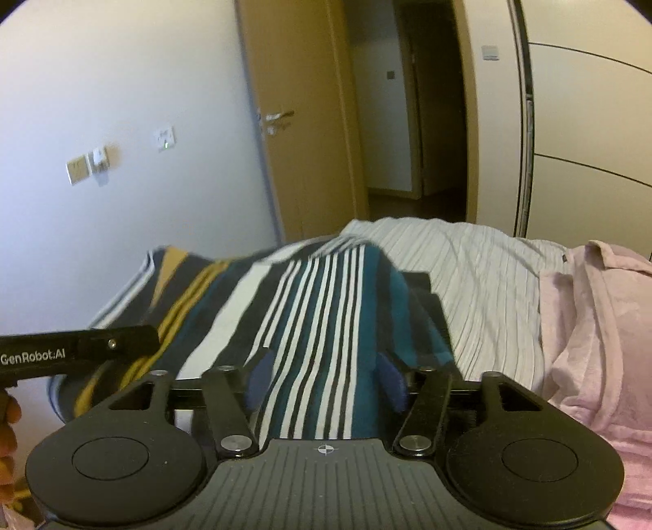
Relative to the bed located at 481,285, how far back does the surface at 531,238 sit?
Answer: 3.0 feet
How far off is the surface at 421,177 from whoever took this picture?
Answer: 9.6 feet
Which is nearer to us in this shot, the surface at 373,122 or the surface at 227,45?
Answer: the surface at 227,45
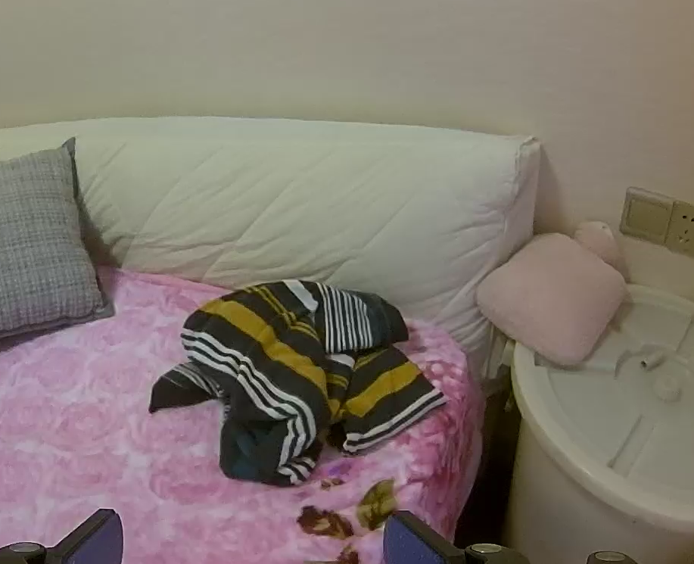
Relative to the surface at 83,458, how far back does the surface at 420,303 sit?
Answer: 0.6 feet
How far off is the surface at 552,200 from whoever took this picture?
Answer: 2.6 feet
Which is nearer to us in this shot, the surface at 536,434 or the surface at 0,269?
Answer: the surface at 536,434
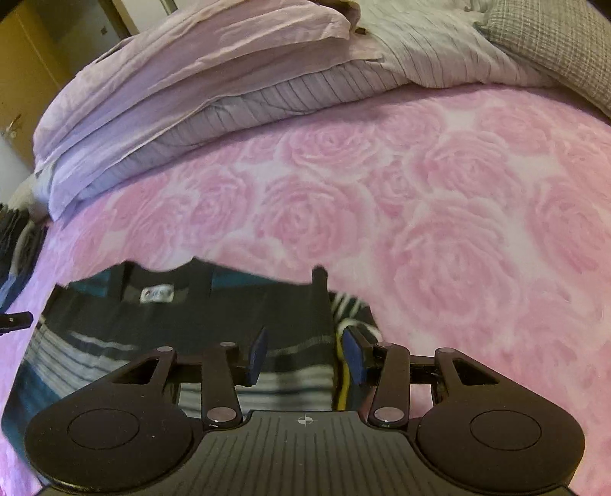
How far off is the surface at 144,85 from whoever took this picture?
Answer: 1.1 feet
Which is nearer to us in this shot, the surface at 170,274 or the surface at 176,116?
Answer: the surface at 170,274
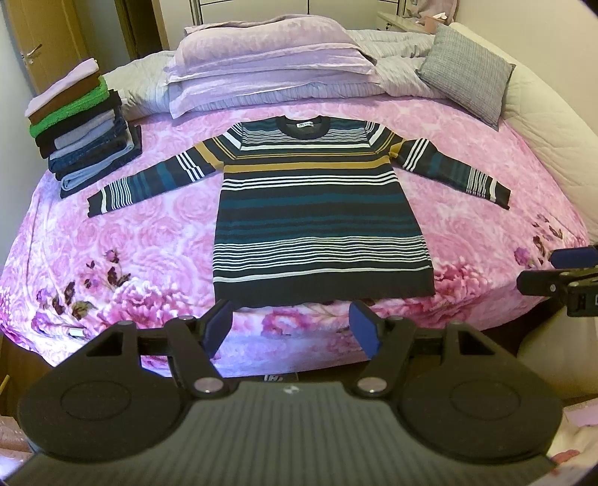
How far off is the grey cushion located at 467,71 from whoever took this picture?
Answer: 2.7 feet
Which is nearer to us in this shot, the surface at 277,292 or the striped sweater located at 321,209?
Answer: the surface at 277,292
